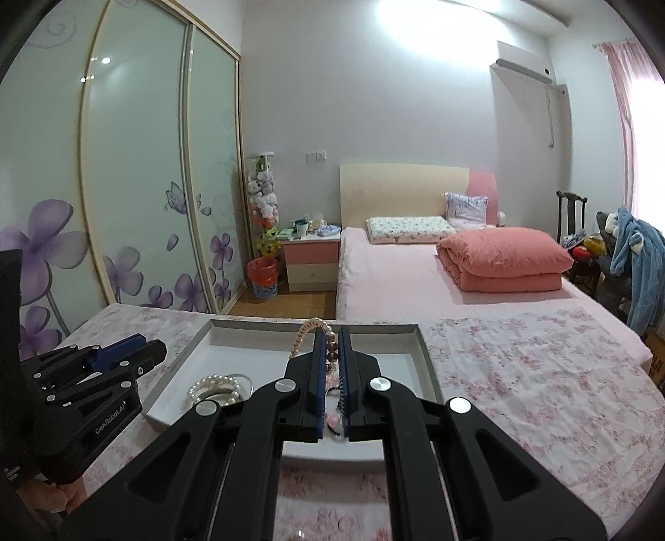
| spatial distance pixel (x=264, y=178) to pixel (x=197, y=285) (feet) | 3.4 |
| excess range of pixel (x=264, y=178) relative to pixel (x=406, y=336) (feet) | 5.3 |
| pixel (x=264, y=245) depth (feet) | 7.1 |
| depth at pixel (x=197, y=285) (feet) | 5.0 |
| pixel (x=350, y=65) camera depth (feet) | 5.8 |
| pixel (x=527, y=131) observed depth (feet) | 5.8 |
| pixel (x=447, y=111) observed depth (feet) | 6.0 |
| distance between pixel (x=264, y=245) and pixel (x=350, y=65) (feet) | 6.0 |
